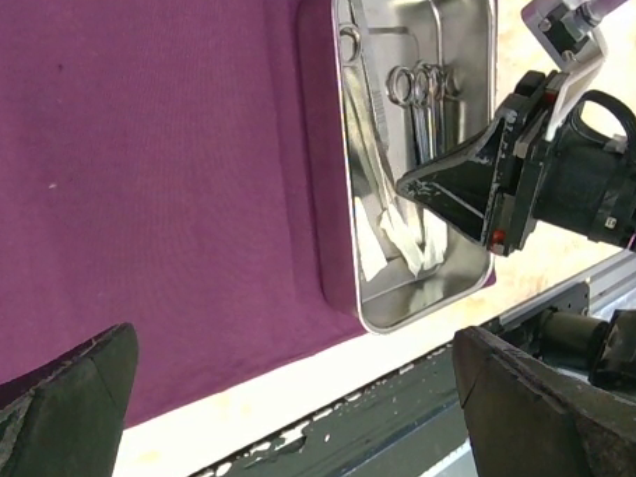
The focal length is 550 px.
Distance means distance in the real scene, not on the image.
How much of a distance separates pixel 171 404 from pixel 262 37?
0.767 ft

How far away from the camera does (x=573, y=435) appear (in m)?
0.09

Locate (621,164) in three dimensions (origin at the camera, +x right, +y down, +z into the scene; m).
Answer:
(0.163, -0.040, 0.303)

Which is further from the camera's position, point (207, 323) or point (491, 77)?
point (491, 77)

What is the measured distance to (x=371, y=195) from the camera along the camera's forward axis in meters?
0.42

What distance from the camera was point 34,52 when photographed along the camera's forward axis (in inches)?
10.22

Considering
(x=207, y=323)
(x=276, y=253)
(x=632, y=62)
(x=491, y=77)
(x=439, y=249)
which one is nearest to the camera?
(x=207, y=323)

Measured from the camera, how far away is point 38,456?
0.293 ft

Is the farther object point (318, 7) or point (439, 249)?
point (439, 249)

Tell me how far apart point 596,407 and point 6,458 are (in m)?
0.09

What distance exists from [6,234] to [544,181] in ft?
0.94

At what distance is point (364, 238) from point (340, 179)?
0.08m

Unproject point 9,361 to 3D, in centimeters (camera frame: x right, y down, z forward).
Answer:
(-15.8, 6.3, 26.7)

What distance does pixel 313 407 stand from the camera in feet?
1.36

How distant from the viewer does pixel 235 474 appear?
1.222 ft

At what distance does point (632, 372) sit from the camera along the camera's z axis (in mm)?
503

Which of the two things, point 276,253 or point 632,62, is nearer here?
point 276,253

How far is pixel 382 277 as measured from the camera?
43.7 cm

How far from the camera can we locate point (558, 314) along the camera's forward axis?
1.997ft

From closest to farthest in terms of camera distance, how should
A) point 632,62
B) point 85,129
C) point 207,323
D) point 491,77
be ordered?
point 85,129, point 207,323, point 491,77, point 632,62

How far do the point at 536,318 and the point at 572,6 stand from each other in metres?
0.41

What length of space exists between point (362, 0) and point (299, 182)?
0.443 feet

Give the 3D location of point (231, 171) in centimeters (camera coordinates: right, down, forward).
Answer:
(-5.4, -4.1, 33.8)
